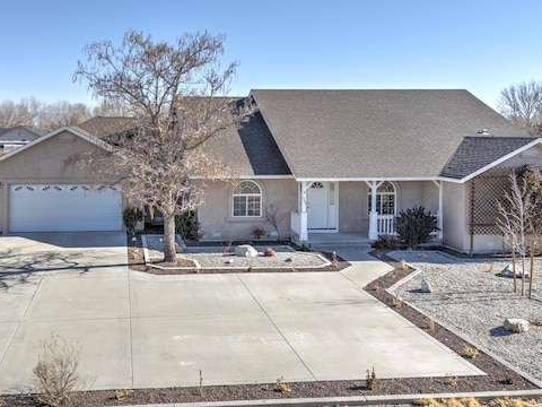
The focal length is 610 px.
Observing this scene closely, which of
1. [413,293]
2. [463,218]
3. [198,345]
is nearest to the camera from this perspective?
[198,345]

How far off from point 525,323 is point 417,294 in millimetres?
3128

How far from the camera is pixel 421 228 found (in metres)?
20.0

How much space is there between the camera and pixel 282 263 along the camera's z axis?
56.9ft

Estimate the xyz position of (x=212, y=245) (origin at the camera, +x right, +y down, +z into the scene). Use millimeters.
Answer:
(-1963, 1430, 20707)

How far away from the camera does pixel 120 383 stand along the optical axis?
844 cm

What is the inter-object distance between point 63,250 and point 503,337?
13.6 metres

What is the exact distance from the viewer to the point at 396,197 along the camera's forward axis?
22.8 metres

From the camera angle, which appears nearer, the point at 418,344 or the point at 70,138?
the point at 418,344

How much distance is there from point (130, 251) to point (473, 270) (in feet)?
33.7

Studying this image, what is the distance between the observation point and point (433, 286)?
14.8 meters

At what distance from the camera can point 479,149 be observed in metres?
20.8

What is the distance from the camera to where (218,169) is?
1816 cm

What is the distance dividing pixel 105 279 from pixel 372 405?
29.7 ft

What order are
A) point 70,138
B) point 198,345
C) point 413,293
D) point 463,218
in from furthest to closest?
1. point 70,138
2. point 463,218
3. point 413,293
4. point 198,345

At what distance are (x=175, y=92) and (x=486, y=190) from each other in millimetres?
10282

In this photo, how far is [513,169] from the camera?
63.5ft

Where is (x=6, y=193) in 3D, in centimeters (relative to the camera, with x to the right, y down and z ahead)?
(-987, -36, 2292)

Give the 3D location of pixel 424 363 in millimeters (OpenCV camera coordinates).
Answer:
(2355, 2459, 9408)

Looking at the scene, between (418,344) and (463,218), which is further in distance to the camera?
(463,218)

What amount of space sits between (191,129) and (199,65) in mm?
1786

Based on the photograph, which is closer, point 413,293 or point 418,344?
point 418,344

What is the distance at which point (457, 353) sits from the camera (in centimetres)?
993
